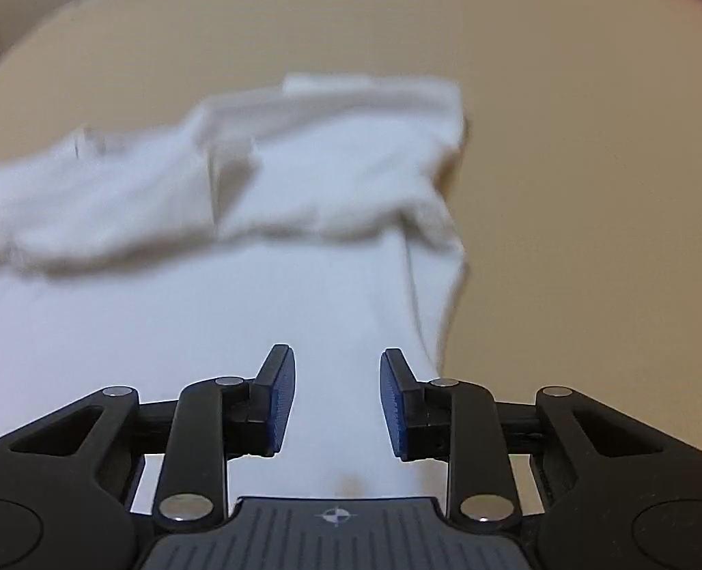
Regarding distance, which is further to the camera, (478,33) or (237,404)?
(478,33)

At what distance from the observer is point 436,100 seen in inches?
14.58

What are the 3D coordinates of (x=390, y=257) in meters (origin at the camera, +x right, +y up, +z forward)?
(0.023, 0.016, 0.298)

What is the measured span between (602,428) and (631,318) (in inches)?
7.56

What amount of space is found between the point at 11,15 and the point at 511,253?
2.295 meters

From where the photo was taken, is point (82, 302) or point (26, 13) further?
point (26, 13)

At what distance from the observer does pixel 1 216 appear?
15.20 inches

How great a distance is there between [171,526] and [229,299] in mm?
250

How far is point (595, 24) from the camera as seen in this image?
47.2cm

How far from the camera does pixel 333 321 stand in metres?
0.280

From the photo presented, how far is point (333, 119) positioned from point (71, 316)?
0.239 metres

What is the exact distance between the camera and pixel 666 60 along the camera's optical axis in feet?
1.317

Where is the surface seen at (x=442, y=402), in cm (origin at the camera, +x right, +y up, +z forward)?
(1.9, -2.4, 10.1)

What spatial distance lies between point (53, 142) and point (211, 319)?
42.7 cm

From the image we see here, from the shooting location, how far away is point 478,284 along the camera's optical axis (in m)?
0.281

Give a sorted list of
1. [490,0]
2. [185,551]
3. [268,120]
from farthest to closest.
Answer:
[490,0], [268,120], [185,551]

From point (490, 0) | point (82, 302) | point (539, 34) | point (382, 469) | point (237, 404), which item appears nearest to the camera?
point (237, 404)

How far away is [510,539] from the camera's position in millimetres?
57

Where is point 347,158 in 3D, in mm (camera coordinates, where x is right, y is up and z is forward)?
(-2, 87, 346)

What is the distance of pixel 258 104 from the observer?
0.377 metres

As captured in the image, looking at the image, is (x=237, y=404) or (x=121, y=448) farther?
(x=237, y=404)

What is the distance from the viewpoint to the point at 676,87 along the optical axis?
0.371 m

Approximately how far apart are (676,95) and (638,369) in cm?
28.7
